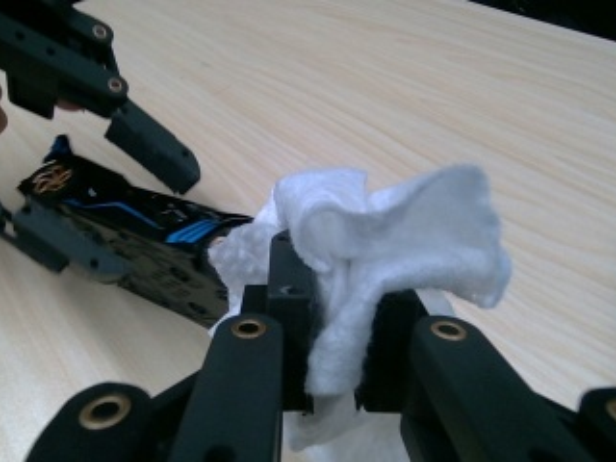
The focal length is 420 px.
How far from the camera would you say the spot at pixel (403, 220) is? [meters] Around 0.084 meters.
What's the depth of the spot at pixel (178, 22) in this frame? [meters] Looks like 0.409 meters.
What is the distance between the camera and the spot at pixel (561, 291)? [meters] Approximately 0.207 meters.
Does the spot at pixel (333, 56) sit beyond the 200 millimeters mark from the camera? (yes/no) yes
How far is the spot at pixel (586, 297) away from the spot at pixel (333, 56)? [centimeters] About 26.0 centimeters apart.
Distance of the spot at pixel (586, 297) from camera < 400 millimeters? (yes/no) yes
